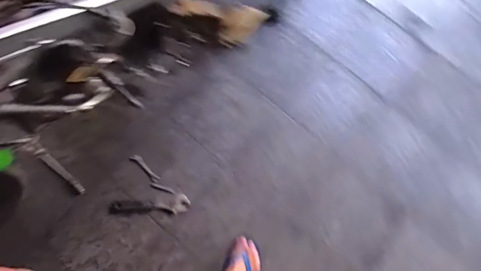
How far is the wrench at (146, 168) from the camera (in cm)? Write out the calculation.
Opposite edges: (132, 155), (159, 180)
Actual span across the line of sight ≈ 13.1 cm
Span in the image = √((159 - 132)² + (180 - 155)²) = 37 px
Focal length ≈ 360 px
Distance from the camera = focal length × actual span / span in the image = 360 × 13.1 / 37 = 127.5 cm
